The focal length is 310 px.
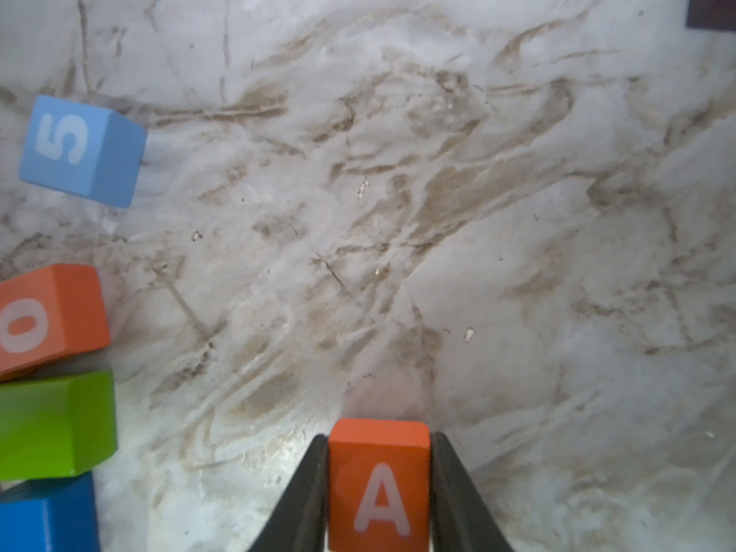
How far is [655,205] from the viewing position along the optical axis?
0.095m

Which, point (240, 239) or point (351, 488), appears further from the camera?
point (240, 239)

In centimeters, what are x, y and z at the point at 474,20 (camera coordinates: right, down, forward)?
(3.7, -8.3, 10.5)

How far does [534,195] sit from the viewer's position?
0.329 feet

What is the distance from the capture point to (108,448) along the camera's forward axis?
115 mm

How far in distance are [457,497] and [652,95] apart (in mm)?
126

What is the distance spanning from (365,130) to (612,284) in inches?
3.73

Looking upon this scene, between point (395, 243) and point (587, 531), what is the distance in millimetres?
104

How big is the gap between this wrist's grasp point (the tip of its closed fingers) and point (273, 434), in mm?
40

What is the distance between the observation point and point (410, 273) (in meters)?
0.105

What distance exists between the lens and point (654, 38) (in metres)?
0.097

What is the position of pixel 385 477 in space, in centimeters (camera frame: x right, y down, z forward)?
(0.5, 5.1, 8.5)

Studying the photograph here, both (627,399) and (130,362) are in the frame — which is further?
(130,362)

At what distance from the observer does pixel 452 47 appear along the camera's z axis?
0.348 feet

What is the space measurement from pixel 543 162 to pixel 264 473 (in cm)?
13.7

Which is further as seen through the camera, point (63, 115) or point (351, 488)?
point (63, 115)

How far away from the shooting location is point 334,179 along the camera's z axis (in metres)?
0.111

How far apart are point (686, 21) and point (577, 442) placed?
0.130m

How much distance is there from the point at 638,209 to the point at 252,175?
0.131m

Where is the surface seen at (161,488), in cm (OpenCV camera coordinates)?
(-7.4, 7.2, 11.6)

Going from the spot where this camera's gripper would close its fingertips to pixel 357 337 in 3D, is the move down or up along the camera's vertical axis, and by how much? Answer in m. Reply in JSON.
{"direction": "up", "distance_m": 0.030}

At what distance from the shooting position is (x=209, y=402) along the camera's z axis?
114 millimetres

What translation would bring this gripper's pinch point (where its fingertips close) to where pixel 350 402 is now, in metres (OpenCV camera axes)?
(-0.010, -0.010, 0.011)

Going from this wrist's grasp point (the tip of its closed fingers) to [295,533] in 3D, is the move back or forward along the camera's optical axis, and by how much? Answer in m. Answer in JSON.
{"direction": "back", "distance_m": 0.034}

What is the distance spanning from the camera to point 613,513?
0.093 metres
